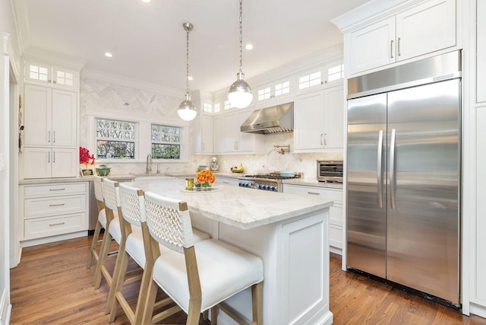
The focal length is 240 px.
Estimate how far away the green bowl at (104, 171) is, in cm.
402.0
